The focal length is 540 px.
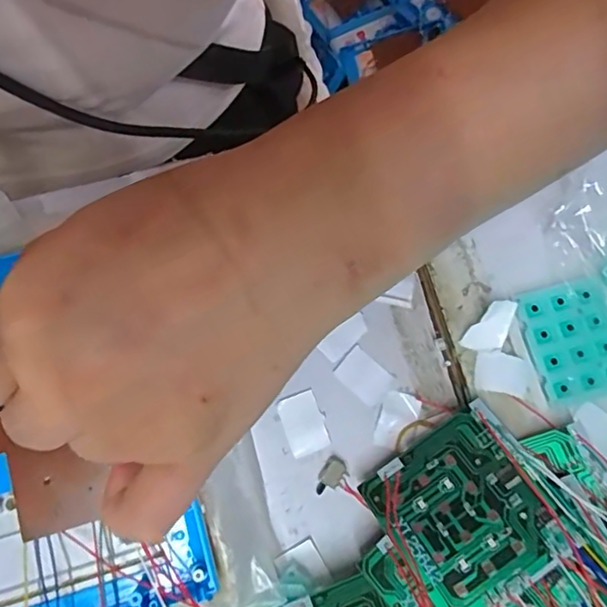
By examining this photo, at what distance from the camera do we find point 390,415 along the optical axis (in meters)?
0.282

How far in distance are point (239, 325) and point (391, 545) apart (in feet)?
0.517

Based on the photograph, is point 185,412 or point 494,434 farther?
point 494,434

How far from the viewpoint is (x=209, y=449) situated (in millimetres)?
160

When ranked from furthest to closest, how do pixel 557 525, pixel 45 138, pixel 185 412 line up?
pixel 45 138, pixel 557 525, pixel 185 412

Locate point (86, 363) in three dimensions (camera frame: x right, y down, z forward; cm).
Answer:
(-5.5, 1.5, 13.7)

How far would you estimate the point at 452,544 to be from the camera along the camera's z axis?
0.243m

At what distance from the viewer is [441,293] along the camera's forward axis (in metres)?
0.288

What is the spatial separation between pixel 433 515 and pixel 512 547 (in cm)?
3.5

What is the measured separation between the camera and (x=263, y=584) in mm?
238

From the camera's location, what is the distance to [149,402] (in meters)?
0.145

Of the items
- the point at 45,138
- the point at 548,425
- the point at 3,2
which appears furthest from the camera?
the point at 45,138

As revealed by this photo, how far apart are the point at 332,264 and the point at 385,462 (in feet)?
0.530

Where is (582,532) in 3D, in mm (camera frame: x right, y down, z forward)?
(118, 97, 235)

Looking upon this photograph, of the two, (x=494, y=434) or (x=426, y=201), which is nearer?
(x=426, y=201)

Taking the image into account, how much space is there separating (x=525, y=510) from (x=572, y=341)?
91 millimetres

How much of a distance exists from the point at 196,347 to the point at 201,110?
0.264m

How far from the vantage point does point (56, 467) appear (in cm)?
22.9

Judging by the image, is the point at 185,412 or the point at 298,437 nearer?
the point at 185,412

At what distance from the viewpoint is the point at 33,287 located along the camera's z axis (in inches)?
5.39

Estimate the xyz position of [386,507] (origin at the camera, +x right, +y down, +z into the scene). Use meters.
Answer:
(0.038, 0.095, 0.256)

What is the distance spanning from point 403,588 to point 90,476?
5.64 inches

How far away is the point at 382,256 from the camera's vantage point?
0.153m
